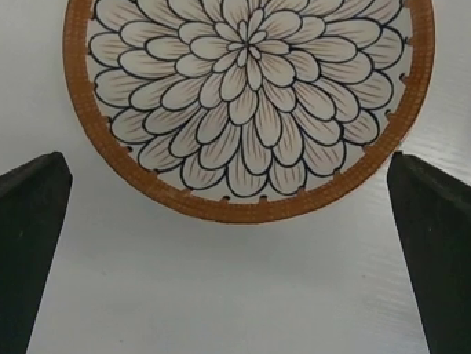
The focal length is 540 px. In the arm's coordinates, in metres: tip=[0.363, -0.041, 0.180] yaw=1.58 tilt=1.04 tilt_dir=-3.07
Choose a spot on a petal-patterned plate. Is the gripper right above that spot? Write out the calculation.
Petal-patterned plate: pixel (249, 25)
Spot straight below the gripper: (264, 176)
Gap right in the image ≈ -0.008 m
Gap up in the image ≈ 0.089 m
Image right, in the arm's axes = (cos(yaw), sin(yaw)) = (cos(1.58), sin(1.58)) = (-0.009, 1.000)
Image up, in the arm's axes = (-sin(yaw), cos(yaw)) = (-1.000, -0.009)
Move = gap right * image right + gap up * image up = -0.008 * (-0.009, 1.000) + 0.089 * (-1.000, -0.009) = (-0.089, -0.009) m
Goal = tip + move = (0.363, -0.041) + (-0.089, -0.009) = (0.274, -0.050) m
Length of the move = sqrt((-0.089)^2 + (-0.009)^2) = 0.089 m
Lined up (within 0.02 m)? 0.089 >= 0.02, so no
